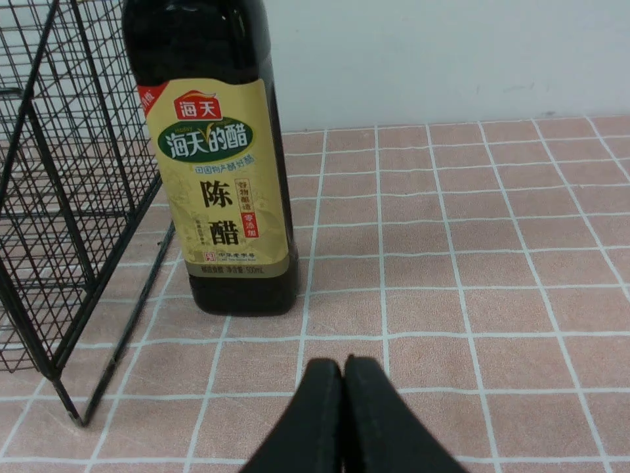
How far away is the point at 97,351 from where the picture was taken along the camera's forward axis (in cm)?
35.5

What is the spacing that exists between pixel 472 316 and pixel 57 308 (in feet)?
0.863

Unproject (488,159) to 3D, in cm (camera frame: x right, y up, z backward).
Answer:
(14.8, 6.6, -50.8)

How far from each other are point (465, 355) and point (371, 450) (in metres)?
0.259

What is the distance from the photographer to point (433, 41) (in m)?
0.537

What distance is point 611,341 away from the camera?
1.059 ft

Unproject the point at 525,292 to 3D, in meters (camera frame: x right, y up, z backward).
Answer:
(0.129, -0.034, -0.363)

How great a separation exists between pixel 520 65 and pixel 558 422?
36.2 centimetres

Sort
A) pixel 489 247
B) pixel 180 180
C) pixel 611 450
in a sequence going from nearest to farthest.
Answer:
pixel 611 450
pixel 180 180
pixel 489 247

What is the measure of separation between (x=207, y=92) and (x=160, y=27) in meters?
0.034

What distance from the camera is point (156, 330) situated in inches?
14.44

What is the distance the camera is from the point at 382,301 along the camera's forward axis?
0.370 metres

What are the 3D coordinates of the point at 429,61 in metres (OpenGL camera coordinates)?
(0.105, 0.160, -0.548)

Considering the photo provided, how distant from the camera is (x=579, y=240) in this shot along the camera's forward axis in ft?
1.318

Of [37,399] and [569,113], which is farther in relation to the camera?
[569,113]

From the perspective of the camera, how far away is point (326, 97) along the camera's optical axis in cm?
57.8

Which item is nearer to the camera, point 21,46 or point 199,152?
point 199,152

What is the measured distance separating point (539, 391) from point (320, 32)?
0.374 metres

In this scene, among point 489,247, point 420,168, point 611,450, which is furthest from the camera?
point 420,168

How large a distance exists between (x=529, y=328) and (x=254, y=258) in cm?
16.1

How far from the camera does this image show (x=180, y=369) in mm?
337

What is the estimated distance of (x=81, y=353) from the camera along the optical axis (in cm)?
35.5
